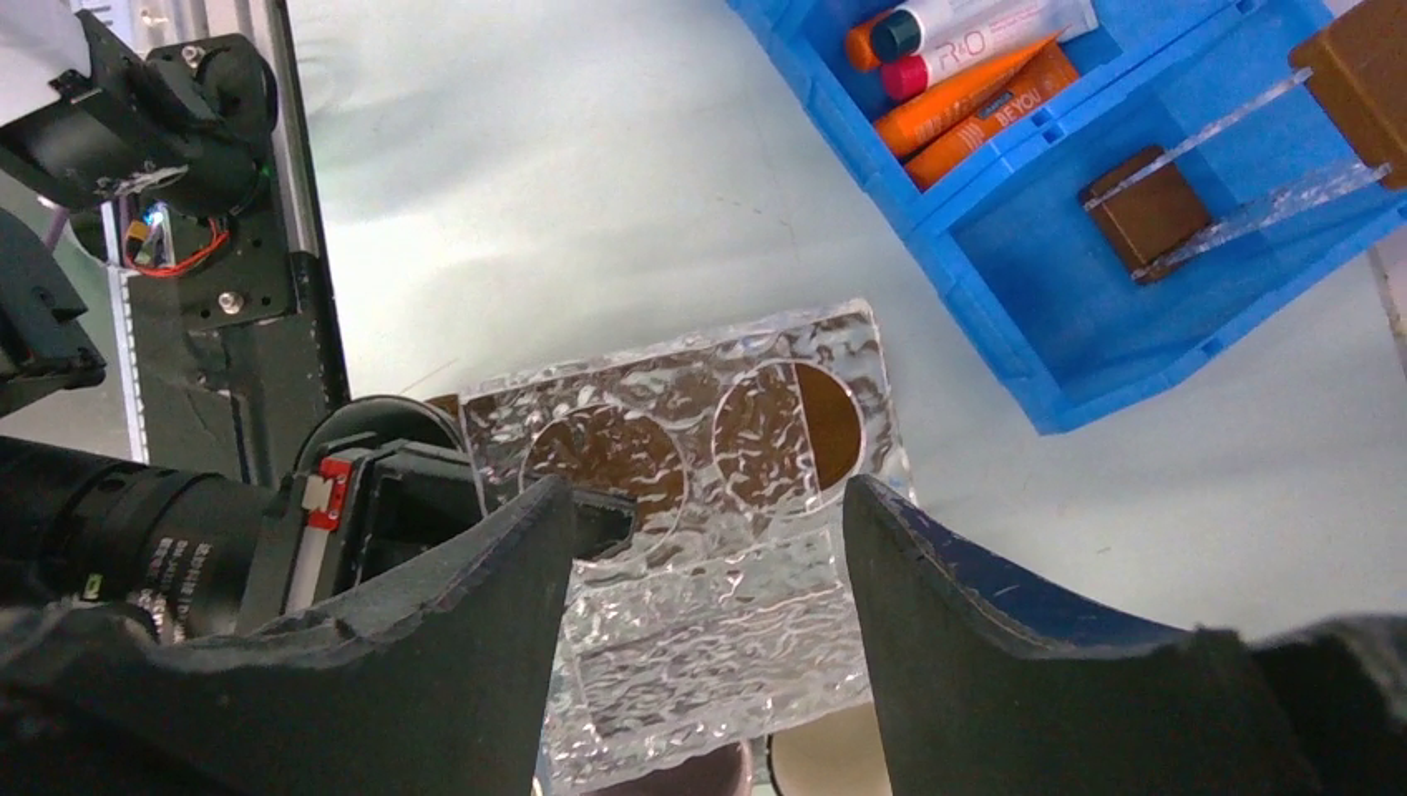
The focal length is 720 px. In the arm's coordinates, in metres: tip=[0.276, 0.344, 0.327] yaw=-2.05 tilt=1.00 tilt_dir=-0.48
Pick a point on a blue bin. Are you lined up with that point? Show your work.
Blue bin: at (1092, 340)
Going straight down, the gripper lands at: (706, 483)
Error right in the image ≈ 0.259 m
Error up in the image ≈ 0.096 m
Image right, in the arm's axes = (cos(yaw), sin(yaw)) = (cos(-2.05), sin(-2.05)) = (-0.461, -0.887)
Image up, in the arm's axes = (-sin(yaw), cos(yaw)) = (0.887, -0.461)
Move = error right * image right + error up * image up = 0.259 * (-0.461, -0.887) + 0.096 * (0.887, -0.461) = (-0.034, -0.274) m
New position = tip + move = (0.276, 0.344) + (-0.034, -0.274) = (0.242, 0.070) m
Length of the move = sqrt((-0.034)^2 + (-0.274)^2) = 0.276 m
Lined up (within 0.02 m)? 0.276 >= 0.02, so no
